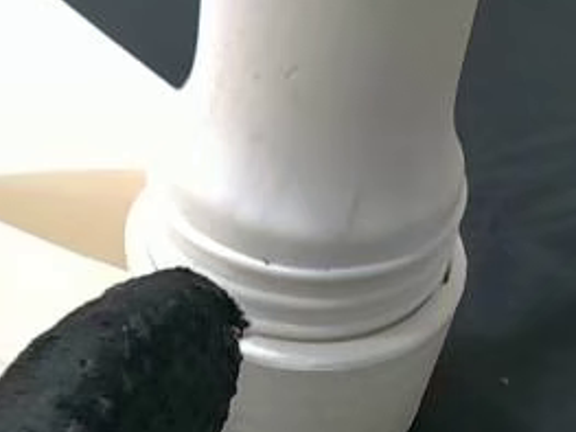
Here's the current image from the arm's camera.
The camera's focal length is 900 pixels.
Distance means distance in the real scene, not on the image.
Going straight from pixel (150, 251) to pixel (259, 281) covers 20 mm.
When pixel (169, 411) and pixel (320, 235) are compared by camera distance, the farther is pixel (320, 235).
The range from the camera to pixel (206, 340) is 90 mm.
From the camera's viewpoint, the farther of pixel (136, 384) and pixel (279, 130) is pixel (279, 130).
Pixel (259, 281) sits 123 mm from the camera.
